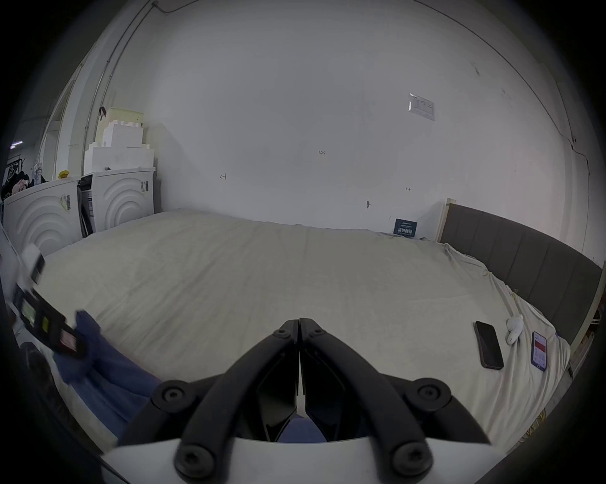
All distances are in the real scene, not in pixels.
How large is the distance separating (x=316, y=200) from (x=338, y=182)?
180 mm

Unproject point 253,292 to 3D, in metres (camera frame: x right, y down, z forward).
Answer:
(-0.118, 0.118, 0.404)

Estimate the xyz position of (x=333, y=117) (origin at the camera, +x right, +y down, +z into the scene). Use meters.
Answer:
(0.191, -0.780, 0.940)

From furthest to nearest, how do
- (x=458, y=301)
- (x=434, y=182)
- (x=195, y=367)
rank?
(x=434, y=182) > (x=458, y=301) > (x=195, y=367)

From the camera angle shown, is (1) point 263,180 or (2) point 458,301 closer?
(2) point 458,301

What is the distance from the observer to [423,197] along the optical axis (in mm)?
1054

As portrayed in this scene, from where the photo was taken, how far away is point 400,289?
0.466 metres

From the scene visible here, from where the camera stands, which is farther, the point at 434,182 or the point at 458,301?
the point at 434,182

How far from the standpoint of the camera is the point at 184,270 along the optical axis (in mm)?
431

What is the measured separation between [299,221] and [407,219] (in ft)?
2.473

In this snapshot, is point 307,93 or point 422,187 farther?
point 422,187

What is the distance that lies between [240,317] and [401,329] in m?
0.338

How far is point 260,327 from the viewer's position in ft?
1.001

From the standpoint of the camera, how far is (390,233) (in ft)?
3.782

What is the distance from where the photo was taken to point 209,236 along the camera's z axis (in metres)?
0.696

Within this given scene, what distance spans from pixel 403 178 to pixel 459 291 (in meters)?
0.840

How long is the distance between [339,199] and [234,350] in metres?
1.029

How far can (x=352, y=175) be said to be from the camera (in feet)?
3.462

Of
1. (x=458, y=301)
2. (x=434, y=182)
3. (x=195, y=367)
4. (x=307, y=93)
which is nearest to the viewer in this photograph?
(x=195, y=367)

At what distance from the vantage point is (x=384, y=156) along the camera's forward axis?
99.7 cm

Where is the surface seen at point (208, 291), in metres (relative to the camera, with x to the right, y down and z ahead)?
(-0.221, 0.116, 0.374)

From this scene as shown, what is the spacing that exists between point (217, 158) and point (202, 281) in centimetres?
100.1

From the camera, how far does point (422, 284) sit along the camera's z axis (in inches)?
19.36
